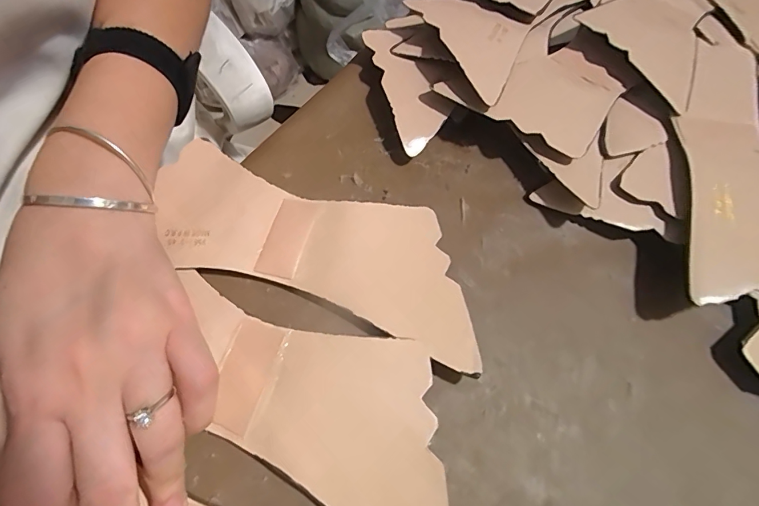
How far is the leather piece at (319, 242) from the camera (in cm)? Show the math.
Edges: (156, 184), (463, 298)
Physical size ≈ 19.0 cm
Size in the image = sqrt((463 - 156)^2 + (298 - 184)^2) = 327 px
Focal length ≈ 440 px
Depth = focal length * physical size / size in the image = 440 * 19.0 / 327 = 25.6 cm
